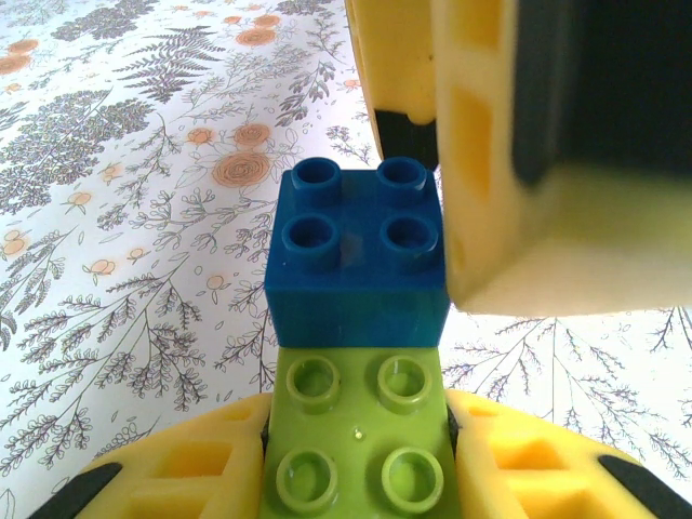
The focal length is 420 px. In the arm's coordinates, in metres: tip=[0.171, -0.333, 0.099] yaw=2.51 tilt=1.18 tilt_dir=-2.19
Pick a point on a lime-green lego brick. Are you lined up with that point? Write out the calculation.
Lime-green lego brick: at (362, 434)
Going straight down, the gripper lands at: (357, 414)
Offset right in the picture ≈ 0.001 m
Offset up in the picture ≈ -0.012 m
Picture right, in the arm's axes = (cos(yaw), sin(yaw)) = (cos(2.51), sin(2.51)) = (-0.807, 0.590)
Picture up, in the arm's axes = (-sin(yaw), cos(yaw)) = (-0.590, -0.807)
Move = offset right × picture right + offset up × picture up = 0.001 × (-0.807, 0.590) + (-0.012) × (-0.590, -0.807) = (0.006, 0.010) m
Goal = tip + move = (0.171, -0.333) + (0.006, 0.010) = (0.177, -0.323) m
Length of the move = √(0.006² + 0.010²) = 0.012 m
Lined up (within 0.02 m)? 0.012 < 0.02, so yes
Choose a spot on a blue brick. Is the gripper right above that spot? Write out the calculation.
Blue brick: at (359, 261)
Going straight down, the gripper lands at: (357, 414)
Offset right in the picture ≈ 0.002 m
Offset up in the picture ≈ 0.010 m
Picture right, in the arm's axes = (cos(yaw), sin(yaw)) = (cos(2.51), sin(2.51)) = (-0.807, 0.590)
Picture up, in the arm's axes = (-sin(yaw), cos(yaw)) = (-0.590, -0.807)
Move = offset right × picture right + offset up × picture up = 0.002 × (-0.807, 0.590) + 0.010 × (-0.590, -0.807) = (-0.008, -0.007) m
Goal = tip + move = (0.171, -0.333) + (-0.008, -0.007) = (0.163, -0.340) m
Length of the move = √((-0.008)² + (-0.007)²) = 0.011 m
Lined up (within 0.02 m)? 0.011 < 0.02, so yes
